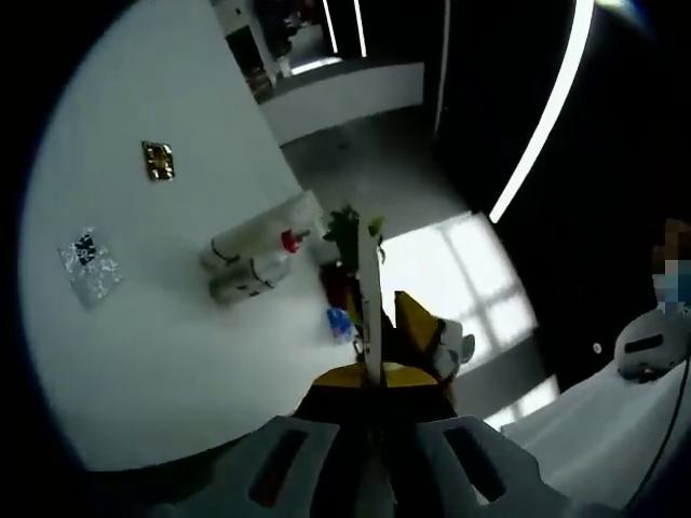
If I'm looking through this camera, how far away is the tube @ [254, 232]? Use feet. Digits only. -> 0.8
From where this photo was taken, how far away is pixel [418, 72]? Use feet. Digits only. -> 6.7
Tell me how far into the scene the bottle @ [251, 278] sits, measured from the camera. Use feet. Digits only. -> 0.9
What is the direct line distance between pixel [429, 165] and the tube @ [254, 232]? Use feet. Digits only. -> 10.4
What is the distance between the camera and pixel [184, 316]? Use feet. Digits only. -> 0.6
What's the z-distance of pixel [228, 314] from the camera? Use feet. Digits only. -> 0.9
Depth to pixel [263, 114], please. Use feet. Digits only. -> 6.7
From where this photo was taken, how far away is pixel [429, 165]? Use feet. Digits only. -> 9.6
